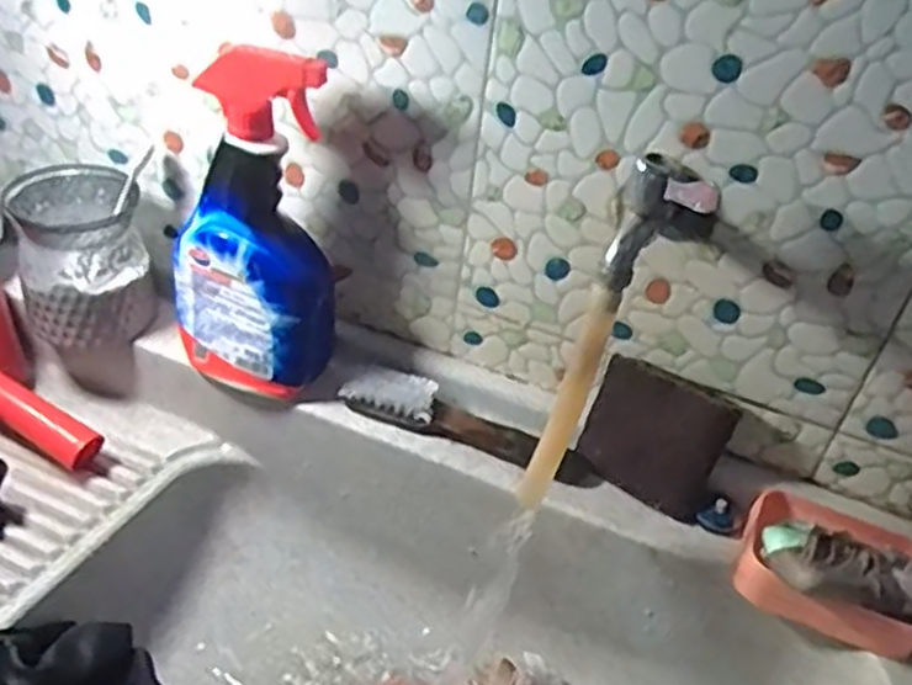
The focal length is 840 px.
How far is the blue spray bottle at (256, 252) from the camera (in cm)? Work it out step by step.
Edge pixels: (254, 46), (252, 393)
Actual size ≈ 25.8 cm
Size in pixels = sqrt((254 - 252)^2 + (393 - 46)^2) = 347 px
Depth = focal length * actual size / size in pixels = 840 * 25.8 / 347 = 62.5 cm
